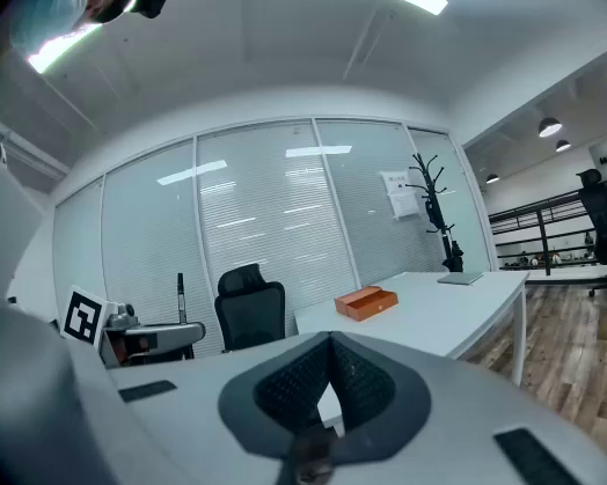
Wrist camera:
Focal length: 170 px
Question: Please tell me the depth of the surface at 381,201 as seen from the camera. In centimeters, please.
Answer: 146.0 centimeters.

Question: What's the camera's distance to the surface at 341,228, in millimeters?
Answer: 1378 millimeters.

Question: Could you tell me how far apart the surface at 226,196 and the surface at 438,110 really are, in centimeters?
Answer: 310.3 centimeters.

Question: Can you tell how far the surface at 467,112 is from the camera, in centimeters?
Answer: 146.1 centimeters.

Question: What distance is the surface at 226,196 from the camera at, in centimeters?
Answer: 129.0 centimeters.

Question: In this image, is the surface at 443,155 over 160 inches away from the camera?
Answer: No.

